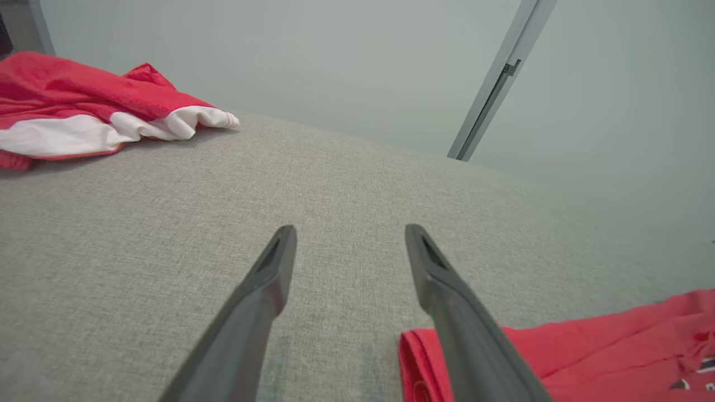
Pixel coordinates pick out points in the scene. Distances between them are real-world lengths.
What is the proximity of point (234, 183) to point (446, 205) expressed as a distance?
20.6cm

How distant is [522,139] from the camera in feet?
2.294

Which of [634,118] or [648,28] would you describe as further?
[634,118]

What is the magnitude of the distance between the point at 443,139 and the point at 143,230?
66.5 cm

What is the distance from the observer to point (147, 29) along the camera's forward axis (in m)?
0.544

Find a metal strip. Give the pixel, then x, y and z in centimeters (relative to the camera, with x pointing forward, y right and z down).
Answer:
(491,94), at (64.2, 32.1, -28.7)

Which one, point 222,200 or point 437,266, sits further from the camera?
point 222,200

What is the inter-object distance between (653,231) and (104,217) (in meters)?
0.663

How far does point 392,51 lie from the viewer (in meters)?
0.574

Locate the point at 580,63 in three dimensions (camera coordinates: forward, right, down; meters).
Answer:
(0.581, 0.495, -0.338)

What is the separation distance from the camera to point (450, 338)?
7.0cm

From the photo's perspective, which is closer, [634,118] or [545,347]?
[545,347]

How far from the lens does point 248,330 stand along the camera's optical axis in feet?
0.214

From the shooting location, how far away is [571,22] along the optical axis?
537 millimetres

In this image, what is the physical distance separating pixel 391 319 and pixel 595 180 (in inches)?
35.29

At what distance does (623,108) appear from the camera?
630 mm

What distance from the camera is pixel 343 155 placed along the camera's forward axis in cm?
32.6

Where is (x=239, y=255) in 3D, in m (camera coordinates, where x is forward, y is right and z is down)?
(0.181, -0.079, 0.027)
